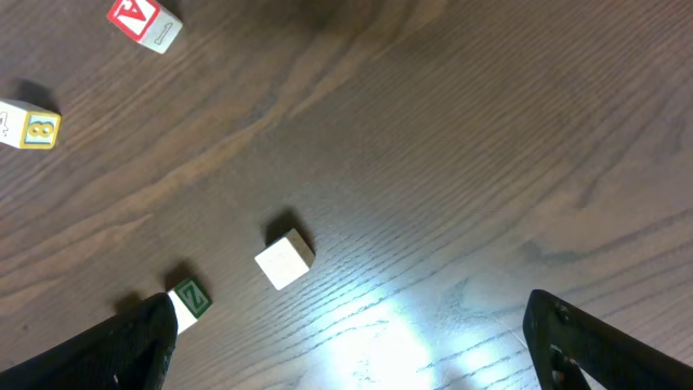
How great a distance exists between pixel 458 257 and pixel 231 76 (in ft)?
0.75

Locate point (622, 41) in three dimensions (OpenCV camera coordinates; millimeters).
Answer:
(202, -110, 252)

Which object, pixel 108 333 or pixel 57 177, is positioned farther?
pixel 57 177

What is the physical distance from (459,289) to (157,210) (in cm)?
25.4

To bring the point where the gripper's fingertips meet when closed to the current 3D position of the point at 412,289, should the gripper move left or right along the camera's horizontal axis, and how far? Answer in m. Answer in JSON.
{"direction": "right", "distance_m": 0.055}

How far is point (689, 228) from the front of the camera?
0.26 meters

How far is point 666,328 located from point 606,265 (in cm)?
7.0

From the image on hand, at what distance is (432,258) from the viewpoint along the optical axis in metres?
0.28

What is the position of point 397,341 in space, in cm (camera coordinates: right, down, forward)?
(4.5, 12.2, 28.8)

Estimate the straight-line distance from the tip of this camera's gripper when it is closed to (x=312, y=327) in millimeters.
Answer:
212

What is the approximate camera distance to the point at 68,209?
0.964ft

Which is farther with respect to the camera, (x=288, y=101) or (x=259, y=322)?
(x=259, y=322)

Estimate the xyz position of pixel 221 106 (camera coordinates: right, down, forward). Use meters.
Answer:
(-0.096, -0.068, 0.276)

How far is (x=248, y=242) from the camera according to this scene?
0.29 meters

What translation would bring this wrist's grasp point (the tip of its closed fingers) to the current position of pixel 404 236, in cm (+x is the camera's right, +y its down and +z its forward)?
(4.8, -0.1, 18.3)

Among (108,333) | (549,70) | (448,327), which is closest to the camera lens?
(108,333)

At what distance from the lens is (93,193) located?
0.955 ft

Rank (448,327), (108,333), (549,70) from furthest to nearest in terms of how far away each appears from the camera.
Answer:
(448,327) → (549,70) → (108,333)

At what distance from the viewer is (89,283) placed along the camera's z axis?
0.985ft

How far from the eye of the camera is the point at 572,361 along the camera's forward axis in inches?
3.03

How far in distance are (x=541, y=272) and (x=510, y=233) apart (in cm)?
4.1

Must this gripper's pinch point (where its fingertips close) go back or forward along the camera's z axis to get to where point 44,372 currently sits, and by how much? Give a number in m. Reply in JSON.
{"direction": "back", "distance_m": 0.037}

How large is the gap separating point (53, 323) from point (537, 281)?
0.41 meters

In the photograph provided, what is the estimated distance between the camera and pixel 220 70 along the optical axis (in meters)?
0.27

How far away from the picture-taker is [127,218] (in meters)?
0.29

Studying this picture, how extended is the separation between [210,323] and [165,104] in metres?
0.18

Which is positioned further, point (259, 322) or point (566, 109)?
point (259, 322)
